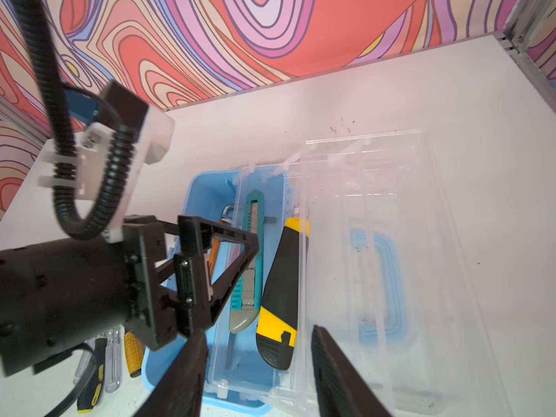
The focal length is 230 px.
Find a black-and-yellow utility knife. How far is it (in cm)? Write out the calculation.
Pixel: (278, 313)
Edge pixels: (263, 290), (298, 295)
Apparent span = sqrt((298 - 263)^2 + (295 - 290)^2) = 35 px
Physical span ≈ 3.6 cm
Depth = focal length * physical span / apparent span = 230 * 3.6 / 35 = 23.7 cm
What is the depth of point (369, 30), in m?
0.468
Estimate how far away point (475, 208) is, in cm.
30.9
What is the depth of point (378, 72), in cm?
46.8
